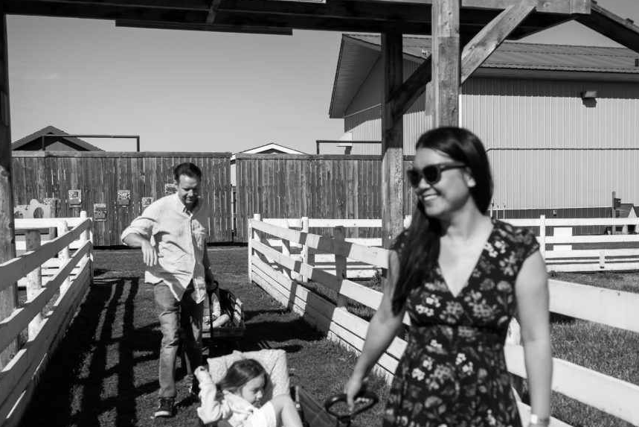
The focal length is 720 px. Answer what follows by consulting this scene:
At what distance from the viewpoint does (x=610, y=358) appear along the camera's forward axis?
23.7 ft

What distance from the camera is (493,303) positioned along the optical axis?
2454 mm

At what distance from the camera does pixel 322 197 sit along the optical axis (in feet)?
79.5

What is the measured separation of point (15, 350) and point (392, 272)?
17.4 ft

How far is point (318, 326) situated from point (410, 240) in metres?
6.41

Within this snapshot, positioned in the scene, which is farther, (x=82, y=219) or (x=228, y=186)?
(x=228, y=186)

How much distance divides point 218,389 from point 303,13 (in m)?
4.09

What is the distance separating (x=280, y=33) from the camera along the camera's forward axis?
7866mm

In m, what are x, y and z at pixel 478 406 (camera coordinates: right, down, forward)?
(0.54, 0.65, 2.42)

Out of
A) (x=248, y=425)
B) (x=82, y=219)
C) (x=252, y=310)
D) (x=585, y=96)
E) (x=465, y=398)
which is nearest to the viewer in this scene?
(x=465, y=398)

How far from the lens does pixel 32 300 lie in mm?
6427

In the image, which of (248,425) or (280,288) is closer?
(248,425)

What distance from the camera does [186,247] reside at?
20.2 feet

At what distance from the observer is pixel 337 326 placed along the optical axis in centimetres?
801

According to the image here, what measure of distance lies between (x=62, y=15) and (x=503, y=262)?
19.6 ft

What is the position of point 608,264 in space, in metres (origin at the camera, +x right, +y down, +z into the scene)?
(6.78, 1.20, 17.13)

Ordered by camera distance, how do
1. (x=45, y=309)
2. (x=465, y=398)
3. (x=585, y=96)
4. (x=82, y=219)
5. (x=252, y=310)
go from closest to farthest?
(x=465, y=398), (x=45, y=309), (x=252, y=310), (x=82, y=219), (x=585, y=96)

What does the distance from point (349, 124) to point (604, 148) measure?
10.9 m

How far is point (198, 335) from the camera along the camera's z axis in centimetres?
646

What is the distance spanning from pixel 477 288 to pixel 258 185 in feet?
70.7

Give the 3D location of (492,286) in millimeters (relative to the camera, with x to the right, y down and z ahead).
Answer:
(585, 248, 2458)

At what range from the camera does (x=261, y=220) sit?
14.6 m

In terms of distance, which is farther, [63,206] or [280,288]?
[63,206]
